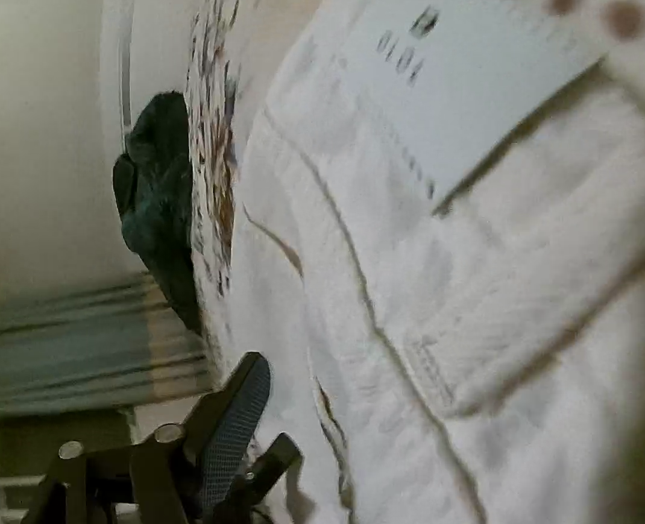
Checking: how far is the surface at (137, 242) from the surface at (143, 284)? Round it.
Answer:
91 centimeters
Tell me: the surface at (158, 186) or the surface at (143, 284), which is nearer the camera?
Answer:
the surface at (158, 186)
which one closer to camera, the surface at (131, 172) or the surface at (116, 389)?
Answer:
the surface at (131, 172)
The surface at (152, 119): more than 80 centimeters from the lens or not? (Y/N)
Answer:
Y
